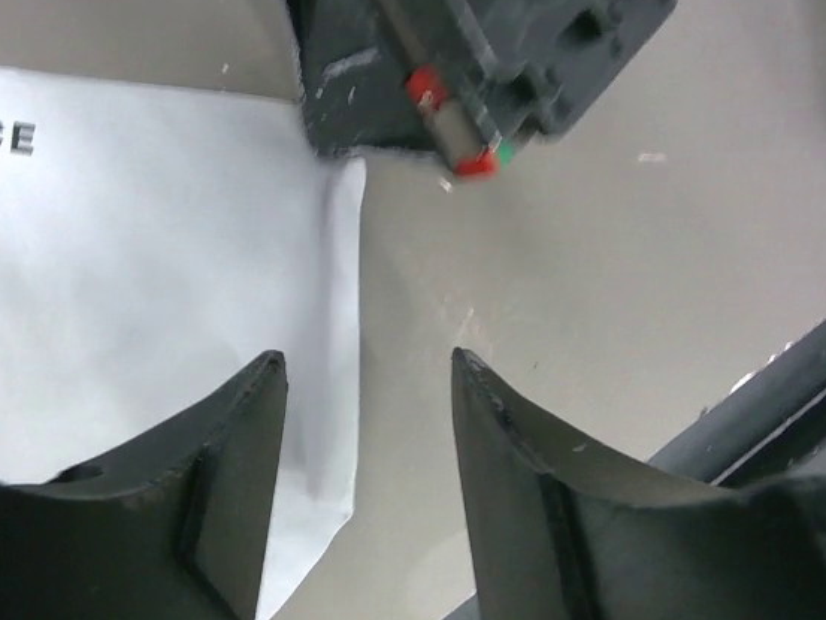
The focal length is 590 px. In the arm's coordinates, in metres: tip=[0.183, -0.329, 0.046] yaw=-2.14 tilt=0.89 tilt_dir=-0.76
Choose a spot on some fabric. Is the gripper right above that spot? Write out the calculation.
Fabric: at (96, 244)
Going straight down, the gripper lands at: (343, 339)
Error right in the image ~ -0.072 m
Error up in the image ~ 0.030 m
Image right, in the arm's axes = (cos(yaw), sin(yaw)) = (cos(-2.14), sin(-2.14)) = (-0.539, -0.842)
Image up, in the arm's axes = (-sin(yaw), cos(yaw)) = (0.842, -0.539)
Move = error right * image right + error up * image up = -0.072 * (-0.539, -0.842) + 0.030 * (0.842, -0.539) = (0.064, 0.044) m
Target = tip + move = (0.183, -0.329) + (0.064, 0.044) = (0.247, -0.285) m
Length of the move = sqrt(0.064**2 + 0.044**2) = 0.078 m
Lined up (within 0.02 m)? 0.078 >= 0.02, so no
